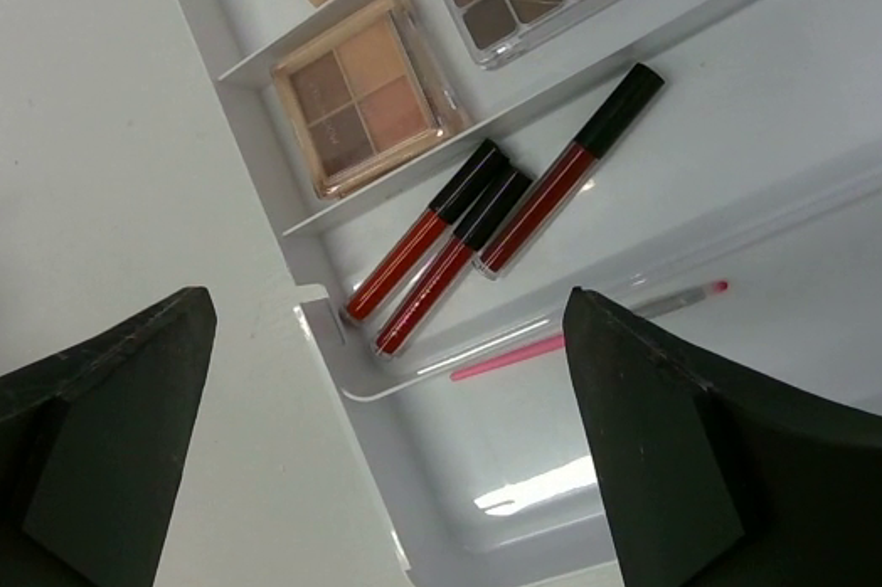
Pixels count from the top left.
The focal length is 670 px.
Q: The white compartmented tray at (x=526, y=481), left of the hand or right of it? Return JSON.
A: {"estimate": "right"}
